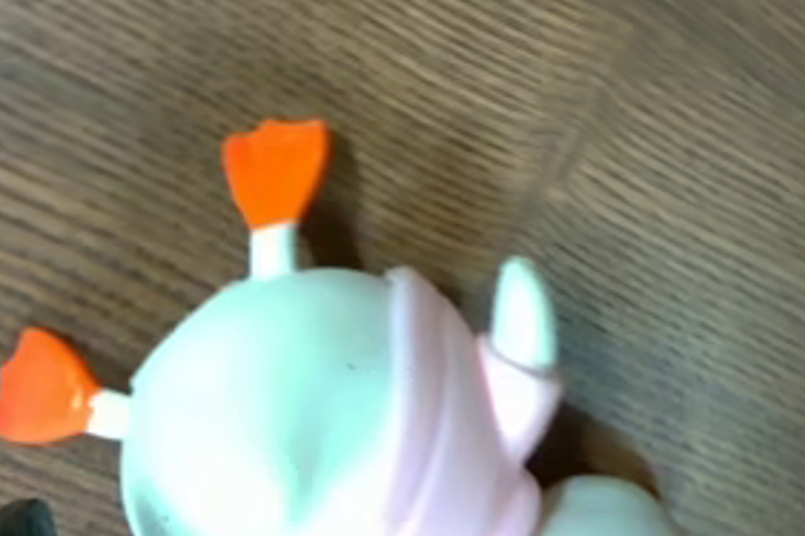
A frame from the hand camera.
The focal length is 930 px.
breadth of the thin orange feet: 0.6in
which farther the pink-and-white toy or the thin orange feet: the thin orange feet
